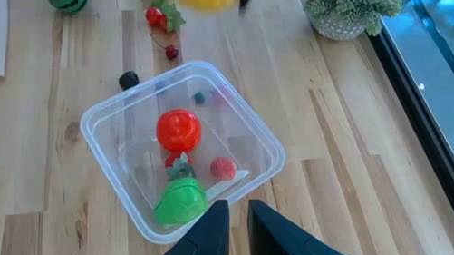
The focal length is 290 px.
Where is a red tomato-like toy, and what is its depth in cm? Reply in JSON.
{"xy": [178, 122], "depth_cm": 34.1}
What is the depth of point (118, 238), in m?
0.324
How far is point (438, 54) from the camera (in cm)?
175.4
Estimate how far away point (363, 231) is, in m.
0.357
